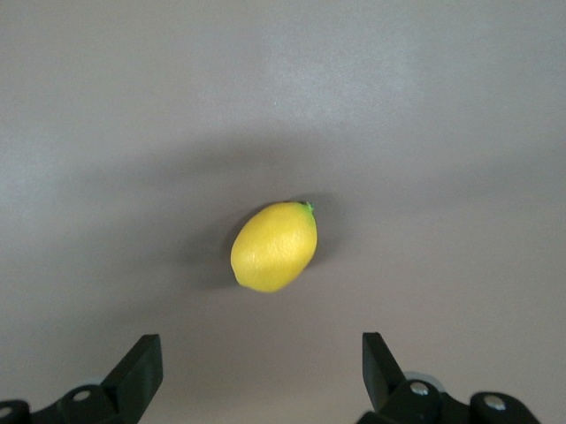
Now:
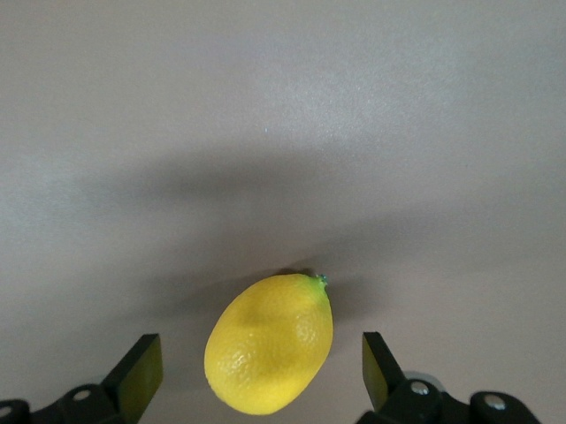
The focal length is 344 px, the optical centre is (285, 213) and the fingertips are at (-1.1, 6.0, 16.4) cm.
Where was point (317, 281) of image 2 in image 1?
[307, 206]
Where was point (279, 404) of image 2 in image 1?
[280, 284]
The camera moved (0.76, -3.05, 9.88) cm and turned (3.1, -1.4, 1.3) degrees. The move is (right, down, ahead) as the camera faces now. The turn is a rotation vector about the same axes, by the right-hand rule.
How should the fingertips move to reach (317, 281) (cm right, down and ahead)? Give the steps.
In image 1: (307, 206)
Lens distortion: small
Corrected for the turn = (307, 206) rotated by (-3.1, 1.4, -1.3) degrees = (316, 224)
Shift in y = 224 - 281 = -57 px
Pixels from centre = 224 - 213 = 11 px
Depth = (focal length * move down - pixels from centre * move ahead) / shift = (344 * (-3.05) - 11 * 9.88) / (-57) = (-1049.2 - 108.68) / (-57) = -1157.88 / (-57) = 20.3 cm
Right of the camera = (x - centre x) * depth / focal length = (317 - 285) * 20.3 / 344 = 1.9 cm
Down from the camera = (y - centre y) * depth / focal length = (281 - 213) * 20.3 / 344 = 4.0 cm
From the fingertips = (right, down, depth) - fingertips = (1.9, 4.0, 20.3) - (-1.1, 6.0, 16.4) = (3.0, -2.0, 3.9) cm
Would the fingertips close on that exact spot? no
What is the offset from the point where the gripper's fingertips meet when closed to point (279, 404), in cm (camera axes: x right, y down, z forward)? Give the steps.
In image 1: (280, 284)
Lens distortion: small
Corrected for the turn = (280, 284) rotated by (-3.1, 1.4, -1.3) degrees = (290, 304)
Shift in y = 304 - 404 = -100 px
Pixels from centre = 304 - 213 = 91 px
Depth = (focal length * move down - pixels from centre * move ahead) / shift = (344 * (-3.05) - 91 * 9.88) / (-100) = (-1049.2 - 899.08) / (-100) = -1948.28 / (-100) = 19.5 cm
Right of the camera: about -0.4 cm
Down from the camera: about 11.0 cm
From the fingertips = (right, down, depth) - fingertips = (-0.4, 11.0, 19.5) - (-1.1, 6.0, 16.4) = (0.7, 5.0, 3.1) cm
Would the fingertips close on that exact spot? no
